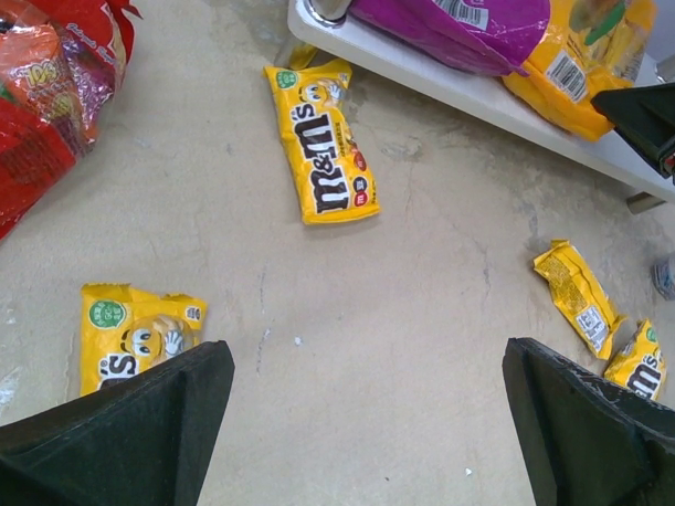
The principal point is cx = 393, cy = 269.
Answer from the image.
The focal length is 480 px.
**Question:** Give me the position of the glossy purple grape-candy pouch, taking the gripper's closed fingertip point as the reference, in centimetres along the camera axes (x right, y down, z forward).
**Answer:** 6.5, -18.4, 17.1

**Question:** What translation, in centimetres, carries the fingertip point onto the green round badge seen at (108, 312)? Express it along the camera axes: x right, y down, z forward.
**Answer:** -13.3, -0.4, 8.5

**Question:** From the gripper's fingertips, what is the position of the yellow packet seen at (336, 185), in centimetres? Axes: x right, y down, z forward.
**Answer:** -3.2, -8.4, 18.4

